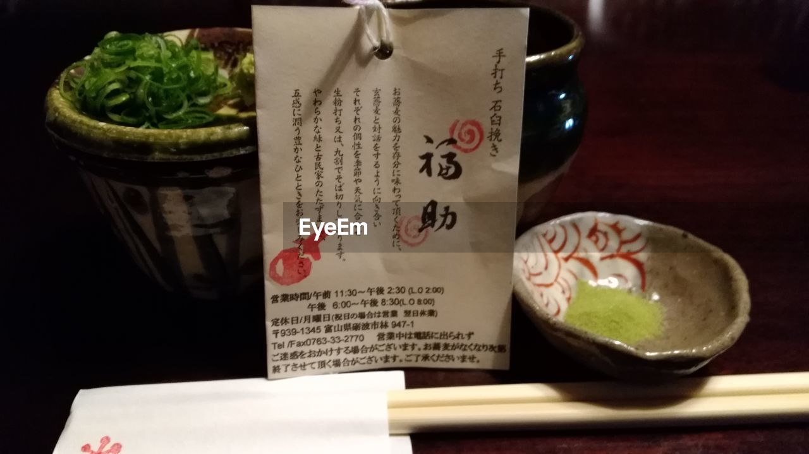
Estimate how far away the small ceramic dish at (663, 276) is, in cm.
21.2
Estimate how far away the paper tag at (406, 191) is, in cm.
17.5
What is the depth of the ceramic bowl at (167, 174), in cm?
17.8
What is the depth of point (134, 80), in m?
0.19
